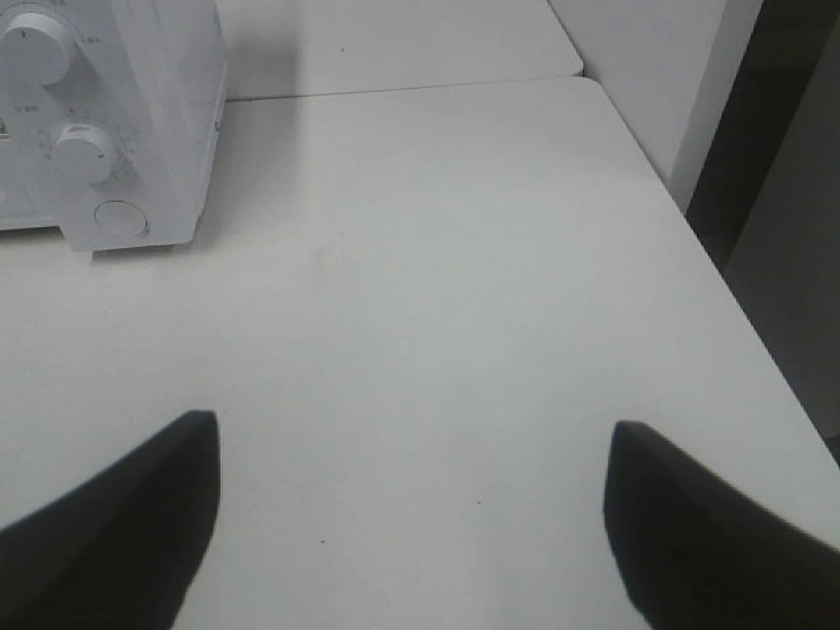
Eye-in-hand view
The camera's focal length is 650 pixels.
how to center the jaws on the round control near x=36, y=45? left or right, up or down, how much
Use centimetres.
21.5 centimetres left and 6.9 centimetres up, then it's aligned.
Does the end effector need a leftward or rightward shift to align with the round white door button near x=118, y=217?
Left, no doubt.
